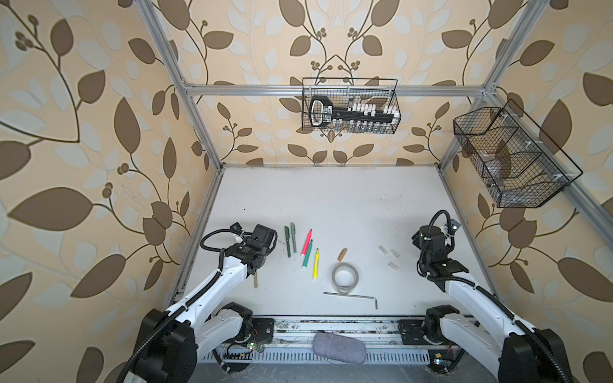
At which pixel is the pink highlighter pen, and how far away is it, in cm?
(304, 250), 92.4 cm
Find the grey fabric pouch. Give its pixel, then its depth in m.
(335, 347), 0.694 m
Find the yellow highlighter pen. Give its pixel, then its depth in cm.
(316, 265), 89.0 cm
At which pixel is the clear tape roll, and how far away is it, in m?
(345, 277), 0.863 m
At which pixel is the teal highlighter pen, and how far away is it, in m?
(310, 247), 0.938 m
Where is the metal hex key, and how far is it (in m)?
(353, 296), 0.823 m
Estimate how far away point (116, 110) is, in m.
0.646
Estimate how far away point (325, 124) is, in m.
0.893
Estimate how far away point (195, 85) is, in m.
0.935
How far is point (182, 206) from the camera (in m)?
0.958
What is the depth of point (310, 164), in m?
1.257
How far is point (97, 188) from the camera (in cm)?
60.6
